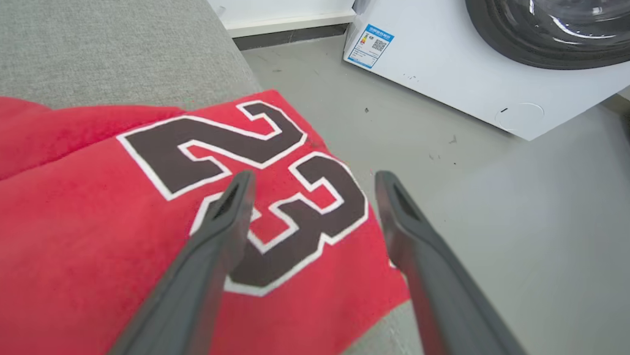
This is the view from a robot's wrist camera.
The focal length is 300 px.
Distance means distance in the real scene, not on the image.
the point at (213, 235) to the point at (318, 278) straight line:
2.3 in
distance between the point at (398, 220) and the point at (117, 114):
5.4 in
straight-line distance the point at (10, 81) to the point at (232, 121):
4.7 in
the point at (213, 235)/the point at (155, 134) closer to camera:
The point at (213, 235)
